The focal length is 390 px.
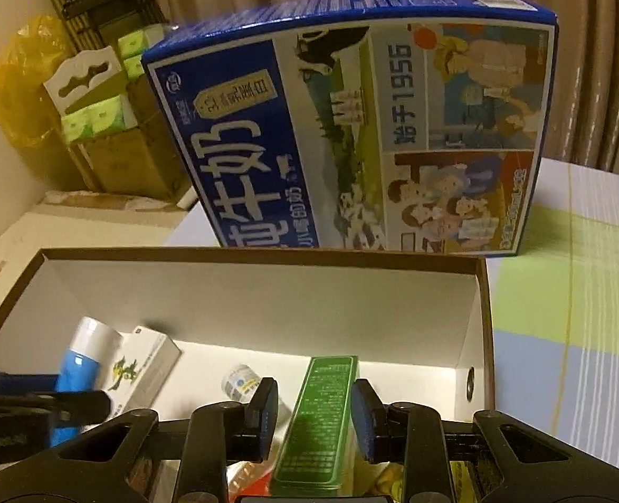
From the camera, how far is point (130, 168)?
1.059m

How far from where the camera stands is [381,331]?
254 millimetres

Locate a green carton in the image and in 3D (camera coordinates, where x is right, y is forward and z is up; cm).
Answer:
[323, 419], at (0.7, 17.7, -8.0)

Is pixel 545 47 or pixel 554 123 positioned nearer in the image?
pixel 545 47

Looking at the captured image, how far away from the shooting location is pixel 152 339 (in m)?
0.305

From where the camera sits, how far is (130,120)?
3.000ft

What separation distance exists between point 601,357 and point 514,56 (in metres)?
0.236

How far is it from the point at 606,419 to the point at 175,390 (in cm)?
34.2

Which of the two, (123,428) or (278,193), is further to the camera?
(278,193)

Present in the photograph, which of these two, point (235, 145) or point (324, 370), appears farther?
point (235, 145)

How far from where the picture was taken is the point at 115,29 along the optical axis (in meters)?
1.342

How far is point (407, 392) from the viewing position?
263 mm

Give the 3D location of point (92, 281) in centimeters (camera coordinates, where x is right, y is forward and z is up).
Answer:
(-18.2, 29.5, -2.1)

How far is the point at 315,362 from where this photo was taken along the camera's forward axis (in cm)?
23.4

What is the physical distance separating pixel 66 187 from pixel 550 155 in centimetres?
181.6

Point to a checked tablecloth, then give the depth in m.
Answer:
[605, 351], 0.248 m

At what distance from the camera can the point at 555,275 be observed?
0.312m

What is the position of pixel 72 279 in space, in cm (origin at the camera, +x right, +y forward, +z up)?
(-20.7, 30.0, -2.0)

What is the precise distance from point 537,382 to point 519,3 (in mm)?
273
